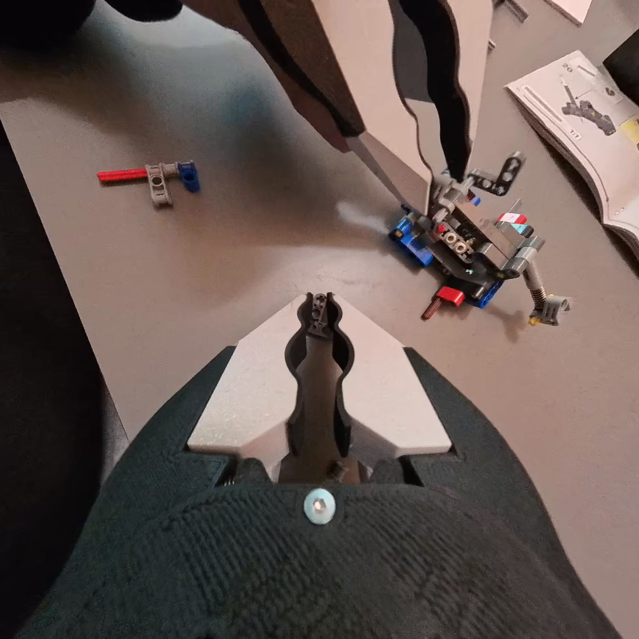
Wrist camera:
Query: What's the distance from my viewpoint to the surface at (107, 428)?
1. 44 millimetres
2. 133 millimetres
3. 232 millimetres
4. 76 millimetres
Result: 2. 133 millimetres
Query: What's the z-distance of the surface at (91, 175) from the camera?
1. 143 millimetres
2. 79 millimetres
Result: 1. 143 millimetres
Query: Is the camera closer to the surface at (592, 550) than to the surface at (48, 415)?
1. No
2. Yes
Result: 1. No
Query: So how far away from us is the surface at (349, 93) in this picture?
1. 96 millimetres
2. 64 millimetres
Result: 1. 96 millimetres
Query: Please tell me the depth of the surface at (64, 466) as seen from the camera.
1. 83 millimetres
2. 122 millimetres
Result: 2. 122 millimetres
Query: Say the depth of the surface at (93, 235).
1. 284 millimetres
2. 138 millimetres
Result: 2. 138 millimetres
